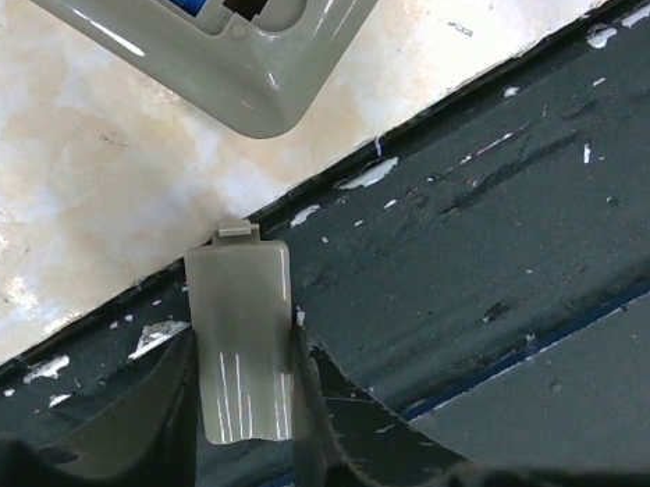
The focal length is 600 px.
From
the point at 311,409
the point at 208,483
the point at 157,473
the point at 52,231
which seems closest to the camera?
the point at 157,473

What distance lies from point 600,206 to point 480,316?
0.04 meters

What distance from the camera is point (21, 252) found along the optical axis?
13.6cm

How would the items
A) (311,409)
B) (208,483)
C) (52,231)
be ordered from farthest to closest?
(208,483) > (52,231) > (311,409)

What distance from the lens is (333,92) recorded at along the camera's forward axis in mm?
137

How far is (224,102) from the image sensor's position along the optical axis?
0.12m

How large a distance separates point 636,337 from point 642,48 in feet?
0.23

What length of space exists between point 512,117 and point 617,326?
60 millimetres

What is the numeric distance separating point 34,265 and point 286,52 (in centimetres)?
7.8

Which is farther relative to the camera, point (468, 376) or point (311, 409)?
point (468, 376)

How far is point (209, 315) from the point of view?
0.14 metres

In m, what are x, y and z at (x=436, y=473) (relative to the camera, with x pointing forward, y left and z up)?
(0.068, -0.012, -0.026)

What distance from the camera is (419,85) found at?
0.459ft

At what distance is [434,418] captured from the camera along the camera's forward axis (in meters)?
0.16

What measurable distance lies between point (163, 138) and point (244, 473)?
91 mm

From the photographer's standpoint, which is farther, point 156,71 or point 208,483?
point 208,483

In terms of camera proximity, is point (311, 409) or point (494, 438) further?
point (494, 438)

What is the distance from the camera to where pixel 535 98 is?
0.14m

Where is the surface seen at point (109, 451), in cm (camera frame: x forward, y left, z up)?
(7.1, 2.7, -2.6)

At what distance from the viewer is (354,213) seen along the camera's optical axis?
145 millimetres

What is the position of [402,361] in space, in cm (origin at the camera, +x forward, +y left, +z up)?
(15.7, -1.9, -3.0)

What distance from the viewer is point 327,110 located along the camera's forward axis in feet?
0.45
